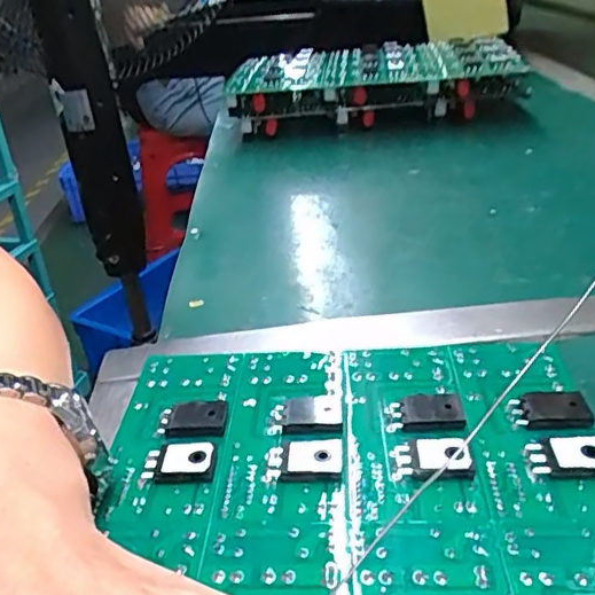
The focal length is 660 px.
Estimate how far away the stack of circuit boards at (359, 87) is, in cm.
70.8
